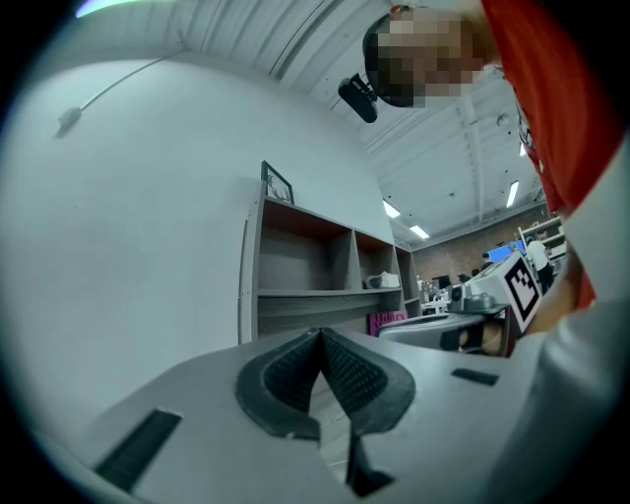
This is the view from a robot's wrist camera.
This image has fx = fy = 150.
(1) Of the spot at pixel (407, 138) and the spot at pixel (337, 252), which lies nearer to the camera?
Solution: the spot at pixel (337, 252)
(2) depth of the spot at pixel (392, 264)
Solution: about 66.0cm
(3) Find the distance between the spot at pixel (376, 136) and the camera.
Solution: about 158.6cm
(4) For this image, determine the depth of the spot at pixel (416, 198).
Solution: about 272.4cm
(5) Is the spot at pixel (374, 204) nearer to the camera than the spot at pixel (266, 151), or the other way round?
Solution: the spot at pixel (266, 151)
